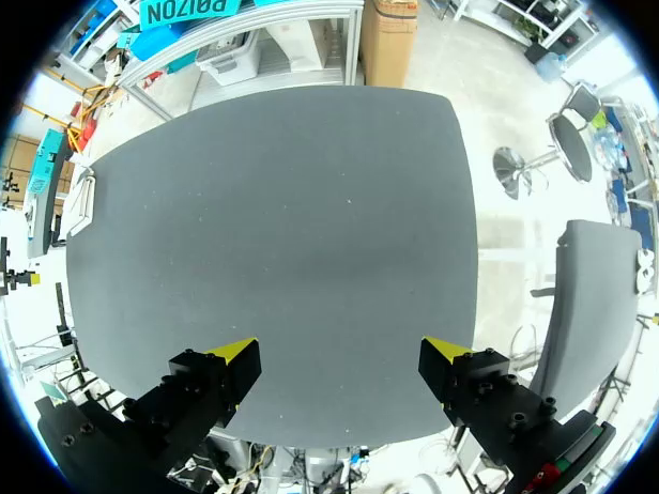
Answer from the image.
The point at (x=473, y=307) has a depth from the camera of 12.5 inches.
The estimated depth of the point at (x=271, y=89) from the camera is 40.1 inches.
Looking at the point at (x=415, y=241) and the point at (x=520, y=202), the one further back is the point at (x=520, y=202).
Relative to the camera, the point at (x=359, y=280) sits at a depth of 12.9 inches.
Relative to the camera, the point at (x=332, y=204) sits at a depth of 13.1 inches.
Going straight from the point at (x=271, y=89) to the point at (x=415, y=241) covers 47.8 inches.
